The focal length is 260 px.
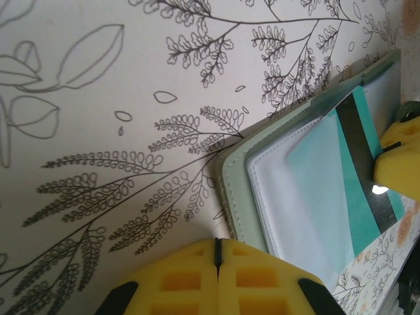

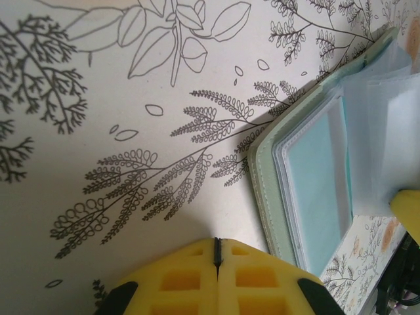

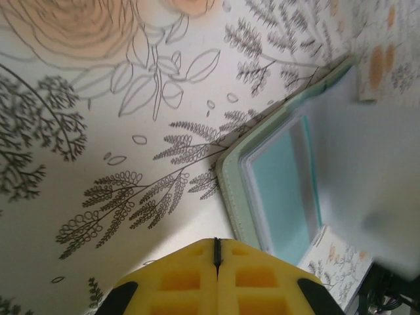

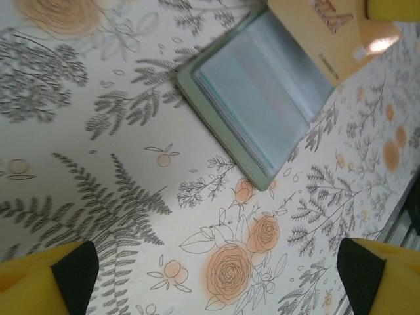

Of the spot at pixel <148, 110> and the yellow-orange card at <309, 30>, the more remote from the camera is the yellow-orange card at <309, 30>.
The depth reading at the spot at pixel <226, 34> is 19.4 cm.
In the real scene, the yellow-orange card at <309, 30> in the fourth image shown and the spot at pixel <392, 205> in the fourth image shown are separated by 23.9 cm, point to point.
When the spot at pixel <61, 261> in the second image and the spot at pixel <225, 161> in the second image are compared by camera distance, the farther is the spot at pixel <225, 161> in the second image.
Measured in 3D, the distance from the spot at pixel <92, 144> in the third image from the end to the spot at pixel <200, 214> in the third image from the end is 4.3 cm.
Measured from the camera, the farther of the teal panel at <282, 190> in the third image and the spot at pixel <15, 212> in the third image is the teal panel at <282, 190> in the third image.
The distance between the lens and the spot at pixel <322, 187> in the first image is 11.6 cm.
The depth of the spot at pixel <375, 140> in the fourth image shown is 29.6 cm.
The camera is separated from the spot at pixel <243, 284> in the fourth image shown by 18.3 cm.
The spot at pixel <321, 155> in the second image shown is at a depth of 11.6 cm.
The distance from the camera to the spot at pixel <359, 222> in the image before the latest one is 16.5 cm.
